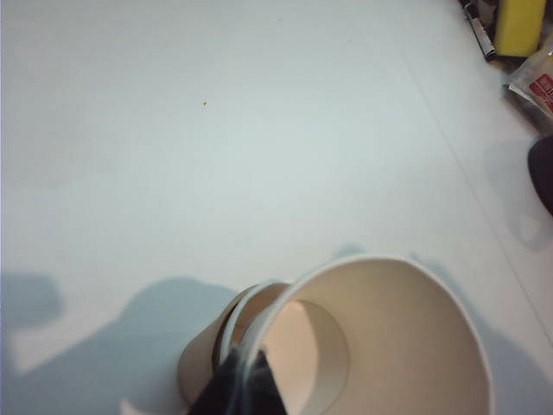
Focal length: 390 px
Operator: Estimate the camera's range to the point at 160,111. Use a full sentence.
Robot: From where the picture was taken, the point at 160,111 is about 0.315 metres away.
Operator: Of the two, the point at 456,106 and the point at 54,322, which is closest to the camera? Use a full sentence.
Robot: In the comparison between the point at 456,106 and the point at 54,322, the closer to the camera is the point at 54,322.
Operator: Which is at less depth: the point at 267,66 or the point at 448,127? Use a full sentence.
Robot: Of the point at 267,66 and the point at 448,127, the camera is closer to the point at 267,66.
